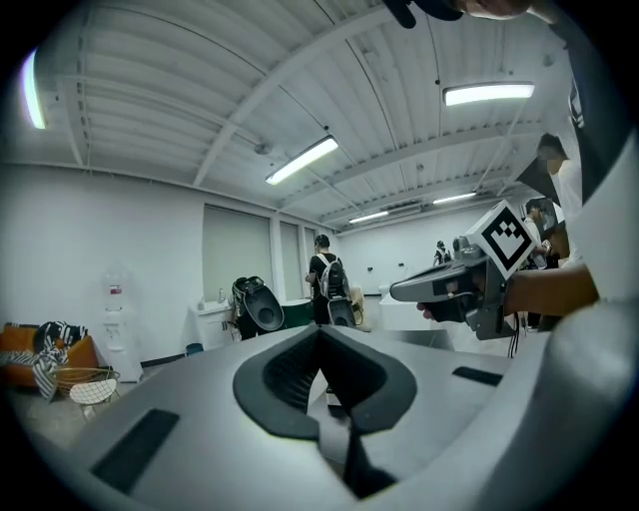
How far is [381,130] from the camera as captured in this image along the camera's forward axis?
156.8 centimetres

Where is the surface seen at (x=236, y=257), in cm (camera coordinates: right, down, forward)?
(-155.9, 8.5, 271.9)

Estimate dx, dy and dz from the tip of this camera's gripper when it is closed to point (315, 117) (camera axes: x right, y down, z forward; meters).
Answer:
(-0.027, -1.614, 1.266)

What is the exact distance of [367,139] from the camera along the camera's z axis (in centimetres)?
174.9

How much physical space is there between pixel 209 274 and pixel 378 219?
458.8 centimetres

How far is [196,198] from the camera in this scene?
81.15 inches

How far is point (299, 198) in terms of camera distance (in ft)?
10.045

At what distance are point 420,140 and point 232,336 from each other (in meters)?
4.028

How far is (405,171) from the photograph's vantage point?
2.495 meters

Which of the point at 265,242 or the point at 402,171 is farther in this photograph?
the point at 265,242

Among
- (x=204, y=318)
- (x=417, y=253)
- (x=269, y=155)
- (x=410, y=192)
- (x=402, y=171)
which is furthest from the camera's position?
(x=417, y=253)

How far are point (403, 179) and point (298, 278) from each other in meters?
3.470

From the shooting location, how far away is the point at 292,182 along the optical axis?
8.885 feet

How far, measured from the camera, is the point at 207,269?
7.334 feet

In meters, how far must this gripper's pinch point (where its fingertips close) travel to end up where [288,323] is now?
2.871

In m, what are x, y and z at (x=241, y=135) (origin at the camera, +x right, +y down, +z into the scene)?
(-0.922, -1.449, 1.447)

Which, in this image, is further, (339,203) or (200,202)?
(339,203)

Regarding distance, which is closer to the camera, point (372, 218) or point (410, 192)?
point (410, 192)

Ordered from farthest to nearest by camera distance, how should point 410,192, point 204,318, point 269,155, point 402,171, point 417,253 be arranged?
point 417,253 > point 410,192 > point 402,171 > point 269,155 > point 204,318

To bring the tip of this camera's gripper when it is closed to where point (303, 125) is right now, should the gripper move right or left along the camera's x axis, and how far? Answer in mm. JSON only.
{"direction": "left", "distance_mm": 171}

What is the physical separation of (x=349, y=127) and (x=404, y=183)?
2.071 m

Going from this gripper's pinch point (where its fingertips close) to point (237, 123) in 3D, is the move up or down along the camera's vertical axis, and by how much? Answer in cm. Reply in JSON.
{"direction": "up", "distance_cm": 135.8}

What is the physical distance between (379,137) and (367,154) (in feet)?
1.217

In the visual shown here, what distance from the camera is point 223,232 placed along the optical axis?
8.416 ft

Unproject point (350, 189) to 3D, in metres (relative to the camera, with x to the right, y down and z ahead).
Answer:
(0.760, -1.438, 3.160)

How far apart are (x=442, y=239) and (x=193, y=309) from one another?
5895 mm

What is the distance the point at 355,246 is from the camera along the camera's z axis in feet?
16.372
